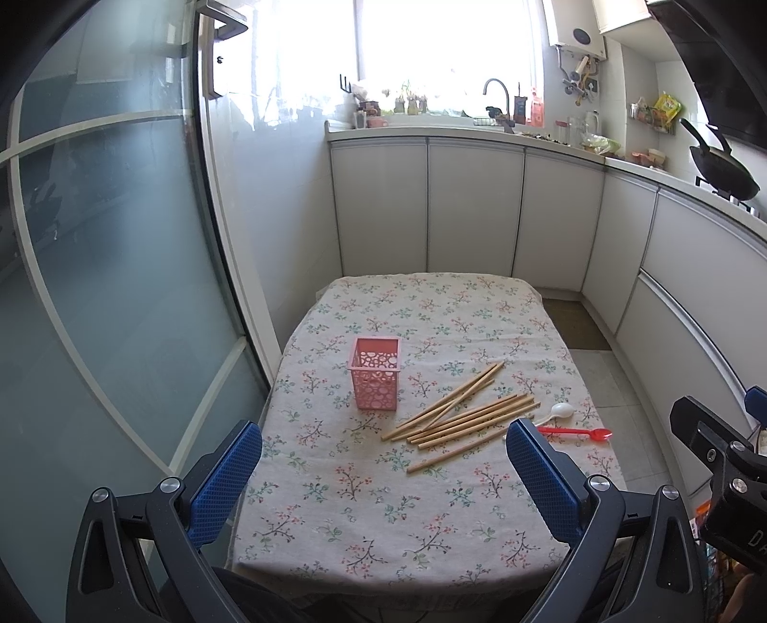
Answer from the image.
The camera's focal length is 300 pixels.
Query: To place the white spoon located at 559,412 at the pink perforated holder located at 374,374, which direction across the image would it travel, left or right?
Result: Left.
Query: Which horizontal direction must the red spoon located at 575,432 itself travel to be centred in the picture?
Result: Left.
Query: if the fingers only open to 4 centimeters, is the pink perforated holder located at 374,374 narrow enough for them?
Result: No.
